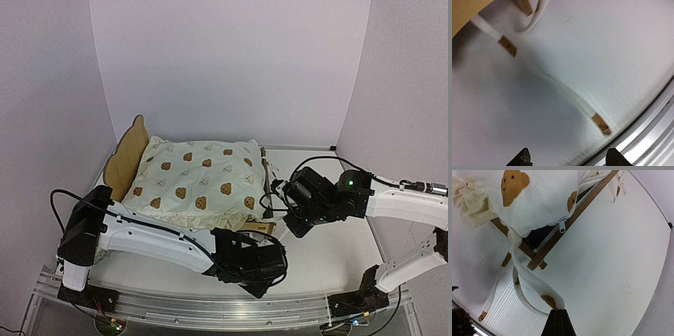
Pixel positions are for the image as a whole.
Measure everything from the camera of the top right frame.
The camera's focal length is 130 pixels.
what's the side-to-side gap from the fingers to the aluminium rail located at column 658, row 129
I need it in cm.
right 11.6
